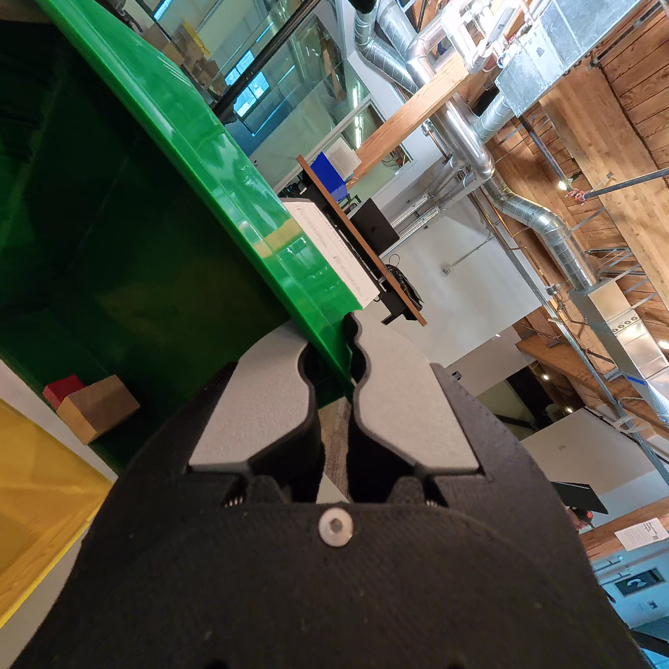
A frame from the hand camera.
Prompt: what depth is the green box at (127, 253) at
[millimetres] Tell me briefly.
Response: The range from the camera to the green box at (127, 253) is 217mm.

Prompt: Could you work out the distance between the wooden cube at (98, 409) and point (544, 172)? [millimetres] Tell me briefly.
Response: The distance of the wooden cube at (98, 409) from point (544, 172) is about 4666mm.

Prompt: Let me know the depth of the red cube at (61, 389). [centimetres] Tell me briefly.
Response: The red cube at (61, 389) is at a depth of 23.4cm.

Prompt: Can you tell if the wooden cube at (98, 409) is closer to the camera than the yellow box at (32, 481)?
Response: yes

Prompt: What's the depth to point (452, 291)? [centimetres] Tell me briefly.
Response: In camera coordinates, point (452, 291) has a depth of 453.2cm.

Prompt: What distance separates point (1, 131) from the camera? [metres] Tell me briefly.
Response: The estimated depth of point (1, 131) from the camera is 0.143m.

